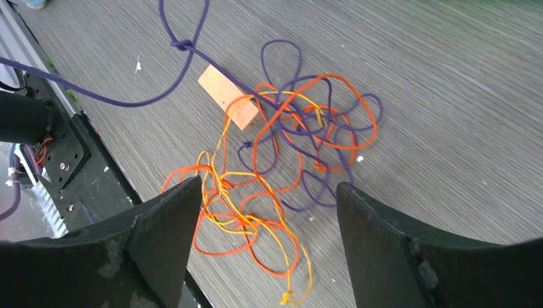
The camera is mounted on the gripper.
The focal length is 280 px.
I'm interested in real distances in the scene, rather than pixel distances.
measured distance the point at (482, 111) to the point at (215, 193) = 22.4 cm.
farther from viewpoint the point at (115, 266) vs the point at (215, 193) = The point at (215, 193).
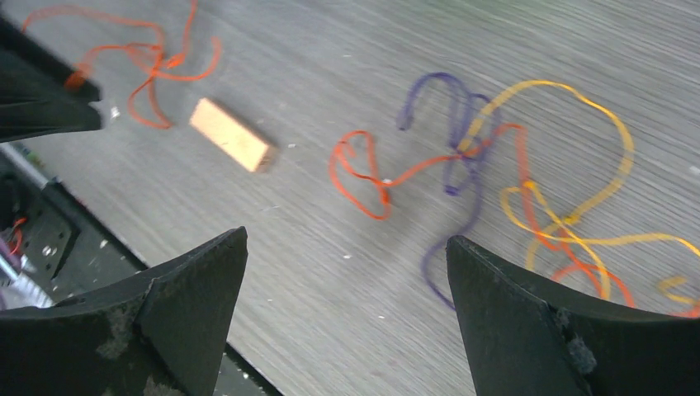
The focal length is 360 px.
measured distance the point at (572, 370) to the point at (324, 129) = 22.7 cm.
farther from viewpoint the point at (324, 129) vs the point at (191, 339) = The point at (324, 129).
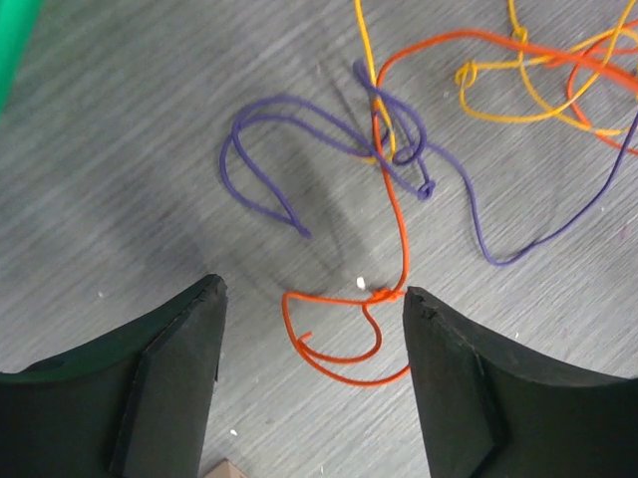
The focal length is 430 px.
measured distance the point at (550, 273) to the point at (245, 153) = 16.2 cm.
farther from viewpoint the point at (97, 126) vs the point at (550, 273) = The point at (550, 273).
